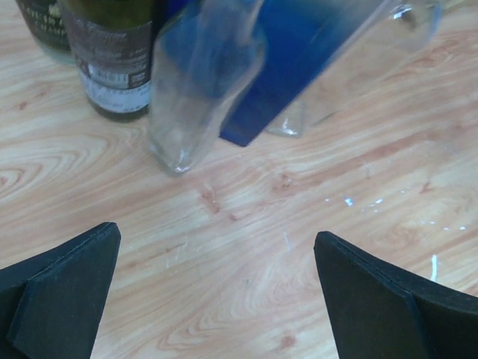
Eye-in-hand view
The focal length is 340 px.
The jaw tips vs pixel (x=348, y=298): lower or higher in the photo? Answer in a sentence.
The jaw tips are higher in the photo.

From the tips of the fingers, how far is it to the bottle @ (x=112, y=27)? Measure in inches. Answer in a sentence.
Measured from the fingertips, the bottle @ (x=112, y=27) is 5.7 inches away.

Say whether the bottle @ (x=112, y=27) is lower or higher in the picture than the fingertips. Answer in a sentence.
The bottle @ (x=112, y=27) is higher in the picture.

